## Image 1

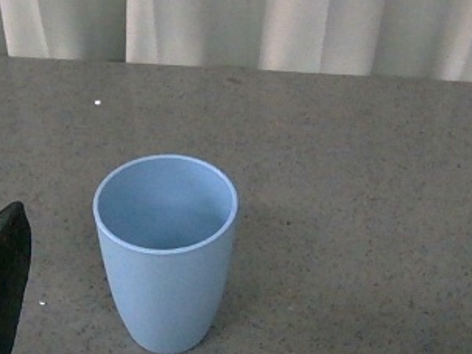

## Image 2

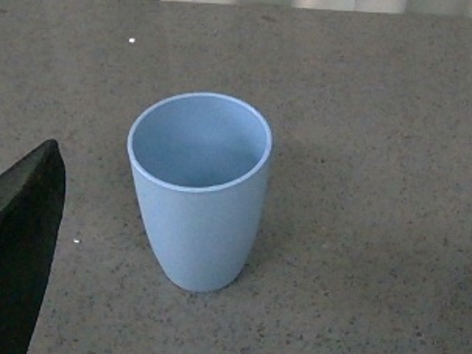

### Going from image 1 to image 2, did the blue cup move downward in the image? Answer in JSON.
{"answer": "no"}

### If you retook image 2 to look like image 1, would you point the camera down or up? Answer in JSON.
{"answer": "up"}

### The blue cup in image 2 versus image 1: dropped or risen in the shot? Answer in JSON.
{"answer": "risen"}

